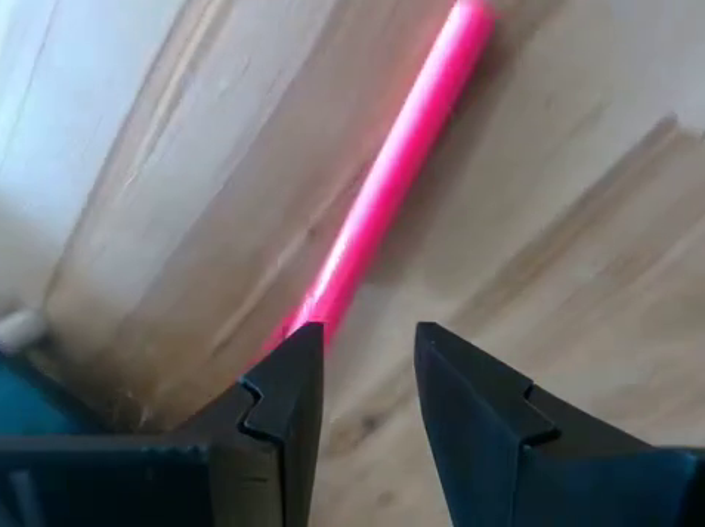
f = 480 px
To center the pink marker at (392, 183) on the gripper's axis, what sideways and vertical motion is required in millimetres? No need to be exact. Right 4 mm / up 34 mm
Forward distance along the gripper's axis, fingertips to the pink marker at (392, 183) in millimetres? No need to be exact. Around 18 mm
